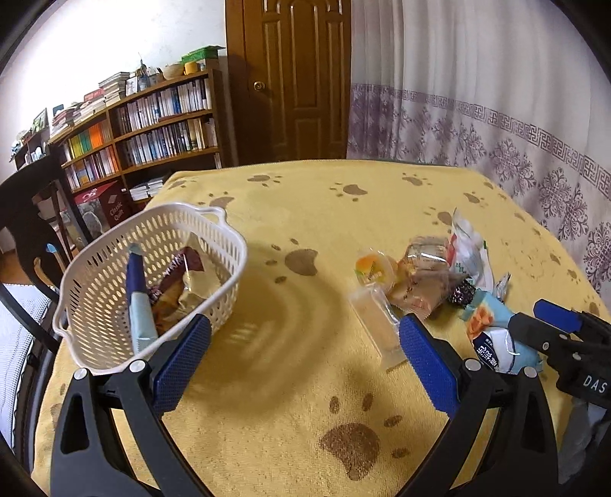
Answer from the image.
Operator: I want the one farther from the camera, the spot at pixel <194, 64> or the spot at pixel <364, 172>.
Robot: spot at pixel <194, 64>
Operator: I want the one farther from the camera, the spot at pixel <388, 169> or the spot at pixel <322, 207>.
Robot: spot at pixel <388, 169>
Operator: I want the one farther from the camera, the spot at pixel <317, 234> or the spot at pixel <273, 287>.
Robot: spot at pixel <317, 234>
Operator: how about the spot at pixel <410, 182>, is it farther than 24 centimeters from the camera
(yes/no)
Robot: yes
